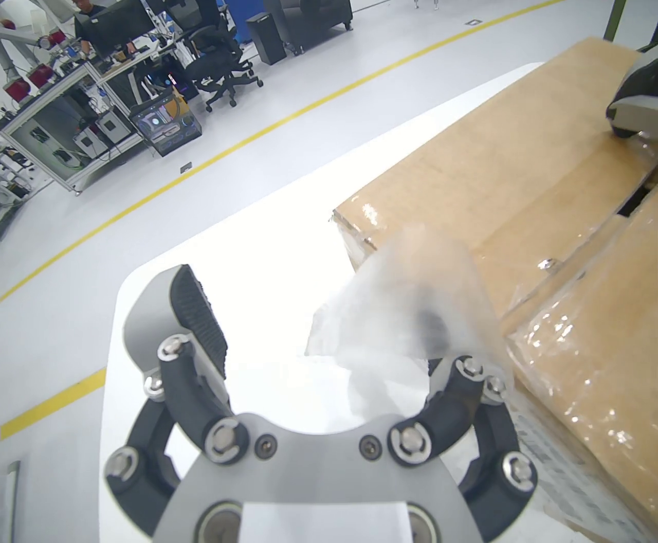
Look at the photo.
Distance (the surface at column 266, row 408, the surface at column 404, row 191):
10.5 in
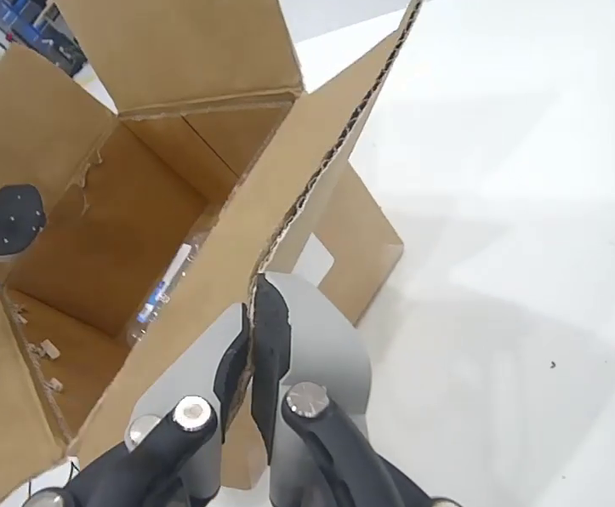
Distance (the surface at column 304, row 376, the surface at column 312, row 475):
0.8 in
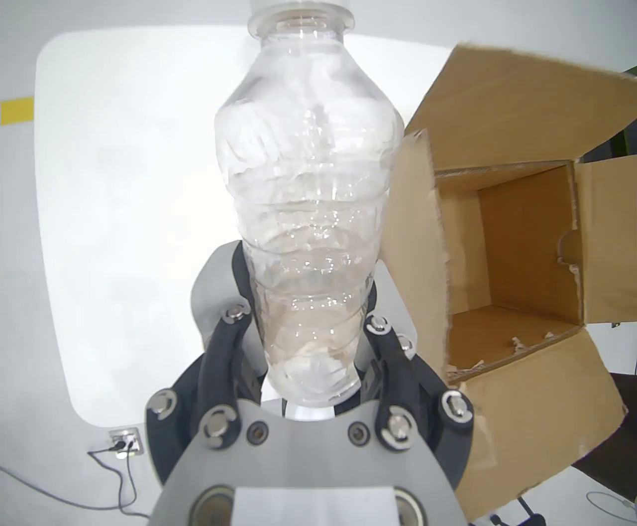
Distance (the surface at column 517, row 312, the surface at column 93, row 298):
26.6 in
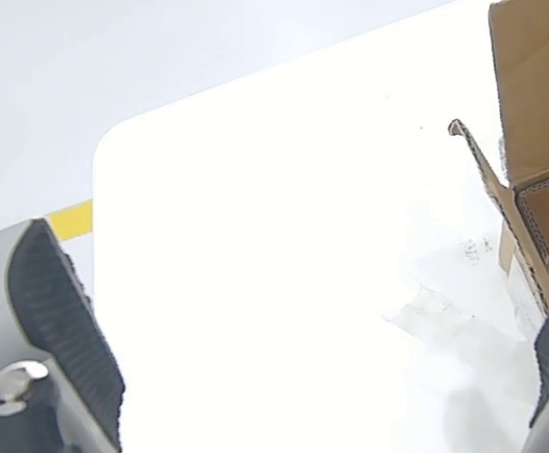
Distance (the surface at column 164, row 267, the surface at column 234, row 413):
6.8 in
